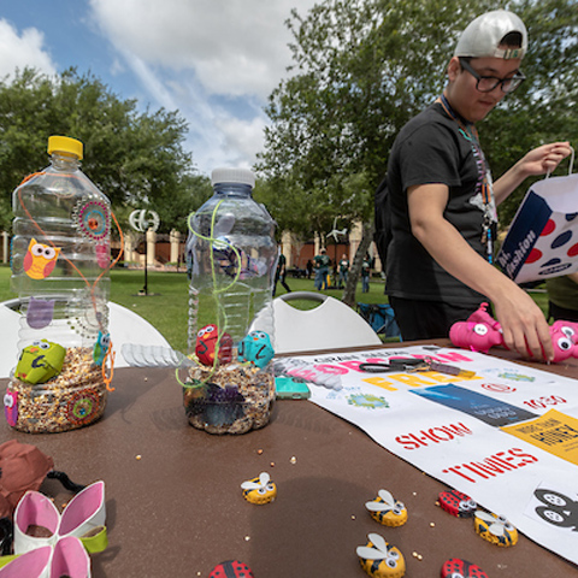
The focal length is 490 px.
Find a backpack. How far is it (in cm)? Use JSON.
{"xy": [383, 220], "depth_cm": 165.9}
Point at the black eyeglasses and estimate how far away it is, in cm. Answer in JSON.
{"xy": [493, 80], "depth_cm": 131.4}
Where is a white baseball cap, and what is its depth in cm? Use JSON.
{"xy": [491, 36], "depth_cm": 125.4}
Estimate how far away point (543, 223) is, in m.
1.270
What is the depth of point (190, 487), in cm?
68.8
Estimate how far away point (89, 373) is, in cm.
81.4
